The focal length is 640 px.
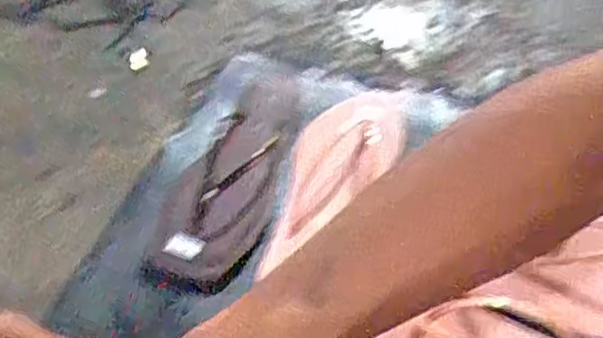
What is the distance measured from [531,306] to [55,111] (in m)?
0.440

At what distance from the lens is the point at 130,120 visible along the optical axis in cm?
60.4

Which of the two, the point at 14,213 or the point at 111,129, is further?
the point at 111,129

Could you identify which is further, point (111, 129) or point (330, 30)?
point (330, 30)

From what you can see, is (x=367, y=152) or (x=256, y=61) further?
(x=256, y=61)

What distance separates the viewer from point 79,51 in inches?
26.12

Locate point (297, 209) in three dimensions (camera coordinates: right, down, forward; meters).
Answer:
(-0.003, 0.033, 0.533)

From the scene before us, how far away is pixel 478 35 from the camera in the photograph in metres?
0.737

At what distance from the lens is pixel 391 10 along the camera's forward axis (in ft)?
2.452

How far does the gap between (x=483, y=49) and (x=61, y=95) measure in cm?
45.2

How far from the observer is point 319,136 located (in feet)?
1.905

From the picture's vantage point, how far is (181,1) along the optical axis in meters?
0.751

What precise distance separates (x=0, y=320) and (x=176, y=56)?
1.327 feet

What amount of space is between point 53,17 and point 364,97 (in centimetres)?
33.2

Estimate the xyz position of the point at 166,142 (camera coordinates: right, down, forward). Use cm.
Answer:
(-12.1, -2.4, 57.5)

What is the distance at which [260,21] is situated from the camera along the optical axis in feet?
2.373

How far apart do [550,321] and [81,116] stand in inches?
17.36

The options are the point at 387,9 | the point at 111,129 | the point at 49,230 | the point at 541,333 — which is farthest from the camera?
the point at 387,9

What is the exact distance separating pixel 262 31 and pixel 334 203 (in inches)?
10.36

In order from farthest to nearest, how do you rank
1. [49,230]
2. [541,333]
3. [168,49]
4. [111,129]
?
[168,49], [111,129], [49,230], [541,333]

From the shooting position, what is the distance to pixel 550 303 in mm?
453

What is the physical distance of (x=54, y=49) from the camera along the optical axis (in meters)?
0.664

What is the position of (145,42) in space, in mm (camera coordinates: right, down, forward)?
(-162, -131, 669)
